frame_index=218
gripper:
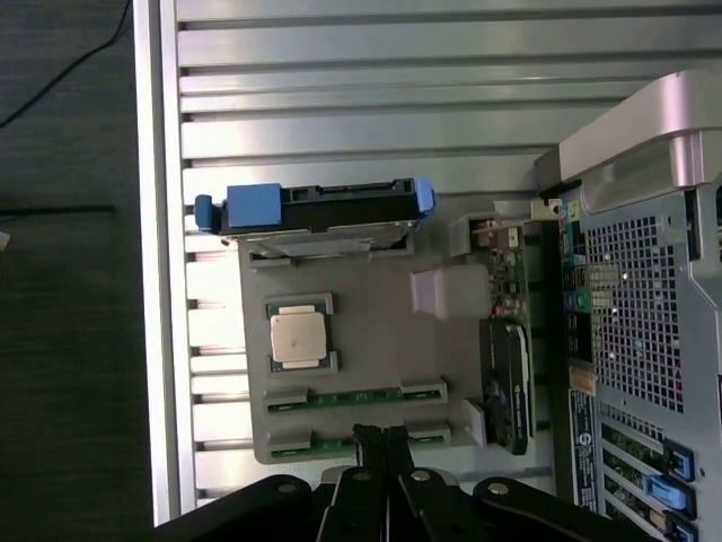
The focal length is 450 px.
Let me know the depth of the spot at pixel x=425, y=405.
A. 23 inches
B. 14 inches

B. 14 inches

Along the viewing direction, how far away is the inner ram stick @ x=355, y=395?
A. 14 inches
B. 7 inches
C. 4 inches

A. 14 inches

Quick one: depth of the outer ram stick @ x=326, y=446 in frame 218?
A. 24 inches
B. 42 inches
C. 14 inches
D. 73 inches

C. 14 inches

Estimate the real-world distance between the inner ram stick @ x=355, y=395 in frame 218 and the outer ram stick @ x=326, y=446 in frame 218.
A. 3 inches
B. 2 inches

B. 2 inches

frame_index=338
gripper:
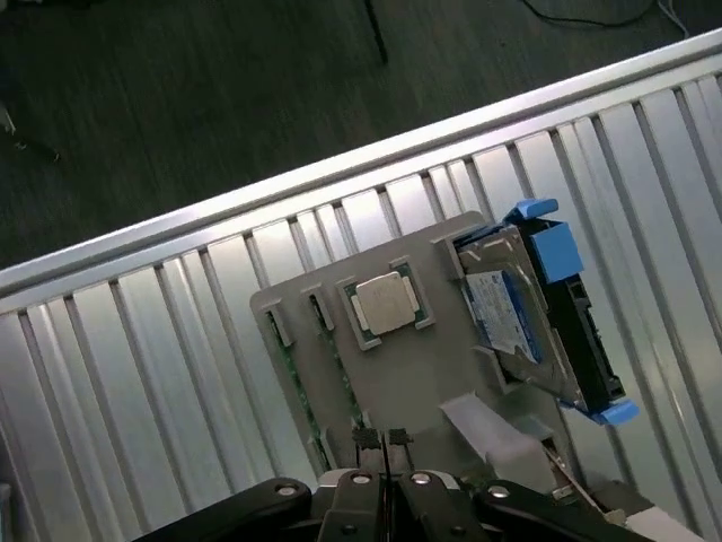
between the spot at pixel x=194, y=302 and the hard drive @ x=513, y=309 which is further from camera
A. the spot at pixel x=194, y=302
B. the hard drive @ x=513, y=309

A. the spot at pixel x=194, y=302

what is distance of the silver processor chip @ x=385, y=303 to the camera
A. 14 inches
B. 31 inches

A. 14 inches

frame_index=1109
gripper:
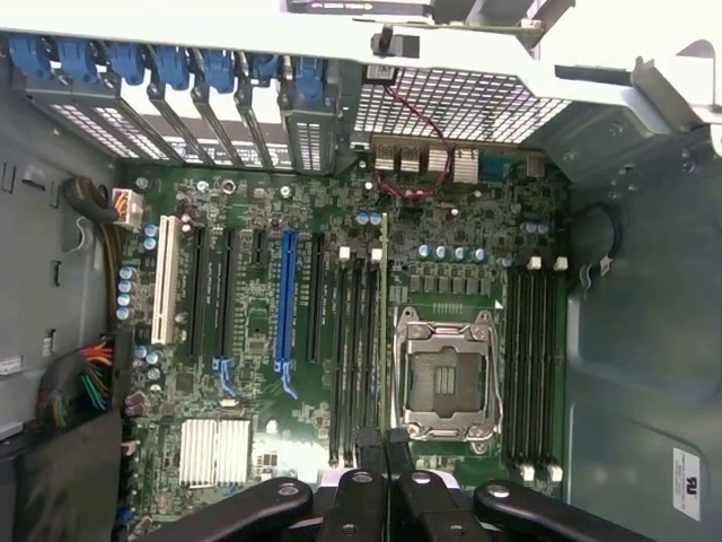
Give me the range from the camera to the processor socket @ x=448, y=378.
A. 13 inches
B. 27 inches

A. 13 inches

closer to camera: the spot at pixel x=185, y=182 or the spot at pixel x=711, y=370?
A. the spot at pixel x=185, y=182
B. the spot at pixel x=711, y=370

B. the spot at pixel x=711, y=370

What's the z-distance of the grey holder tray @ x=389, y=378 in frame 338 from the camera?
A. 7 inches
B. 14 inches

B. 14 inches

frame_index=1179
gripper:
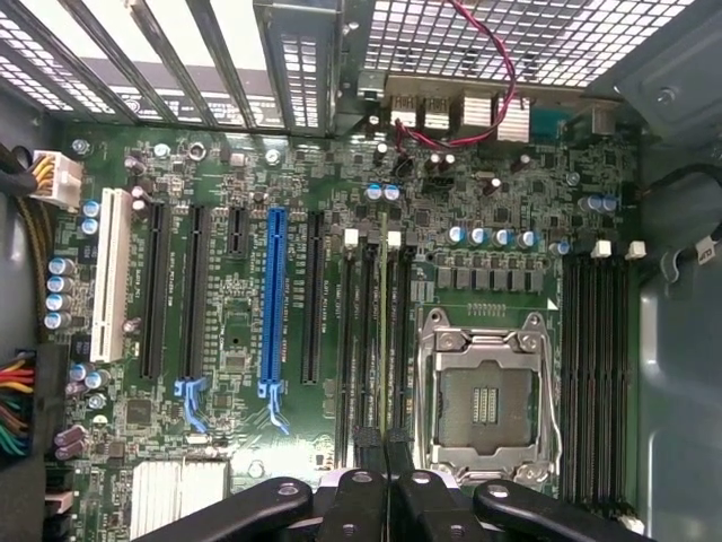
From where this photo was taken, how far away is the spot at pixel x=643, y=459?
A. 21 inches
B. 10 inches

B. 10 inches

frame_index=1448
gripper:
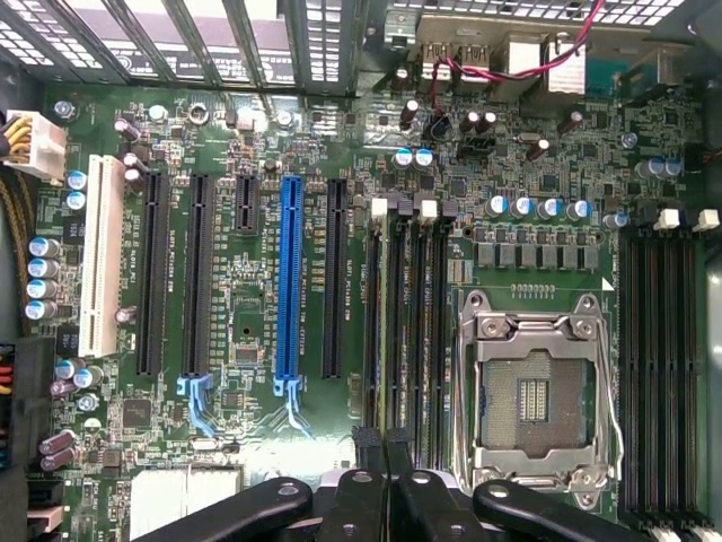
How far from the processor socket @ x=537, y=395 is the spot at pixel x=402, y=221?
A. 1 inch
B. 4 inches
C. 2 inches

B. 4 inches

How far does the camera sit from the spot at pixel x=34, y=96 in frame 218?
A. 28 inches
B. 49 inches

B. 49 inches

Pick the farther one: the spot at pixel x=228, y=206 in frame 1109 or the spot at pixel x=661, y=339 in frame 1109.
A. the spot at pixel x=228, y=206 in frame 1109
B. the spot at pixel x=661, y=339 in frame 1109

A. the spot at pixel x=228, y=206 in frame 1109

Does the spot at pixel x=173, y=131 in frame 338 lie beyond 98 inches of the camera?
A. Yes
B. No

B. No

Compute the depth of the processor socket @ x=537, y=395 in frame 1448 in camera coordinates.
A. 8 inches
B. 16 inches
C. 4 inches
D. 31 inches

A. 8 inches

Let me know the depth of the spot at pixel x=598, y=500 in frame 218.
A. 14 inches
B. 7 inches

A. 14 inches

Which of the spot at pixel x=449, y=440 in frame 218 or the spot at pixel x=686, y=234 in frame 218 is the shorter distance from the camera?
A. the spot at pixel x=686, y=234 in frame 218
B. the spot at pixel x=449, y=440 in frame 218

A. the spot at pixel x=686, y=234 in frame 218

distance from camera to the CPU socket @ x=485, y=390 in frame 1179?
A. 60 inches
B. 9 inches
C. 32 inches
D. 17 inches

B. 9 inches

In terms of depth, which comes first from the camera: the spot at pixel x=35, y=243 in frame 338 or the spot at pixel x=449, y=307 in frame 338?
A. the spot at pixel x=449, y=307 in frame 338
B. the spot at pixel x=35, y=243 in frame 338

A. the spot at pixel x=449, y=307 in frame 338

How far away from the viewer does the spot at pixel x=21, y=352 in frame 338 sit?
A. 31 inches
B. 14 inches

B. 14 inches

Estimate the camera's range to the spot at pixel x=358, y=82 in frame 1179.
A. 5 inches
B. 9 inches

B. 9 inches

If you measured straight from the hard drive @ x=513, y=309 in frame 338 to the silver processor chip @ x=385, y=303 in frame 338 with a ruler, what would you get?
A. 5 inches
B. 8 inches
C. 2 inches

A. 5 inches

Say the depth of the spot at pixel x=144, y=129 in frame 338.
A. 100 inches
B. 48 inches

B. 48 inches

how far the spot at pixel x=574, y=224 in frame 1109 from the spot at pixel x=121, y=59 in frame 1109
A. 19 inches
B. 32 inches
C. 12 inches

C. 12 inches

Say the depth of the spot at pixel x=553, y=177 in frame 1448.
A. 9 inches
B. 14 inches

A. 9 inches

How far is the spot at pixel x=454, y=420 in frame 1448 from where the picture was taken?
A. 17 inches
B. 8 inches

B. 8 inches

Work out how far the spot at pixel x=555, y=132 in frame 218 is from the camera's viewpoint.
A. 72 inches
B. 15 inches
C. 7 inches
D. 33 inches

B. 15 inches

